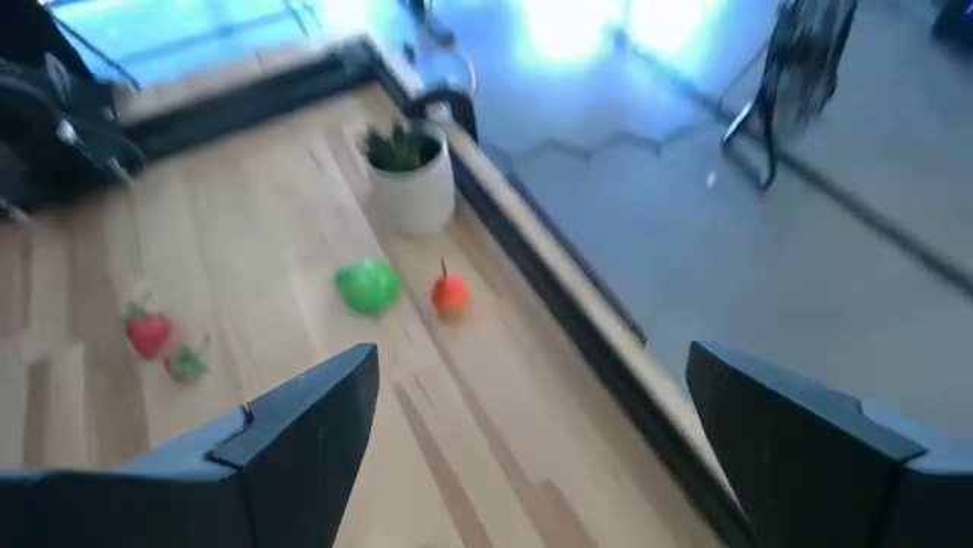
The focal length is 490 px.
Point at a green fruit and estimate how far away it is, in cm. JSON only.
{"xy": [367, 280], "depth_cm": 42.1}
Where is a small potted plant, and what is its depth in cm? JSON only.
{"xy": [406, 157], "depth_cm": 43.4}
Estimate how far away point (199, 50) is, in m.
2.44
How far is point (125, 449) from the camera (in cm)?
36.6
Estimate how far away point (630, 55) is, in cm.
217.0
